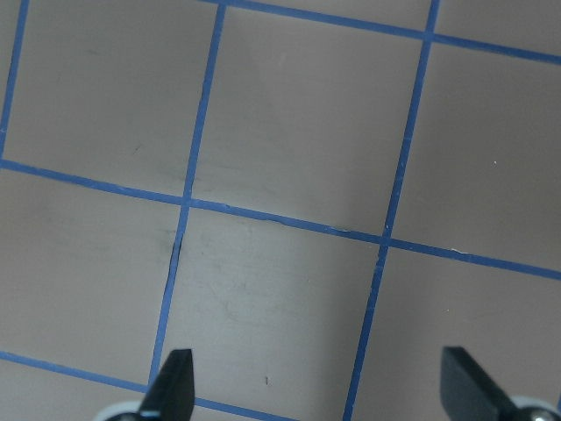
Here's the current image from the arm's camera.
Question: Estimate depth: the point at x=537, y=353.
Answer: Roughly 0.470 metres from the viewpoint.

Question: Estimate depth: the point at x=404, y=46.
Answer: Roughly 0.464 metres from the viewpoint.

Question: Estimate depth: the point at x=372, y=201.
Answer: Roughly 0.474 metres from the viewpoint.

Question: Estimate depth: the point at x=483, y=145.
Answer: Roughly 0.464 metres from the viewpoint.

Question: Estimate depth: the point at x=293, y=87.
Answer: Roughly 0.473 metres from the viewpoint.

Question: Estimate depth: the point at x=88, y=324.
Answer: Roughly 0.501 metres from the viewpoint.

